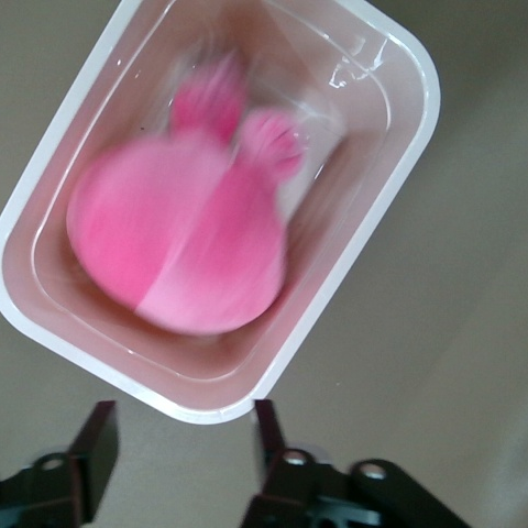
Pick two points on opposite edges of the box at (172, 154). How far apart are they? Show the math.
True size ≈ 23.5 cm
Edge pixels: (68, 92), (352, 262)
Apparent size = √((352 − 68)² + (262 − 92)²) = 331 px
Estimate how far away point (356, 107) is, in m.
0.395
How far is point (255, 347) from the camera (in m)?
0.371
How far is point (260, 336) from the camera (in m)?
0.375
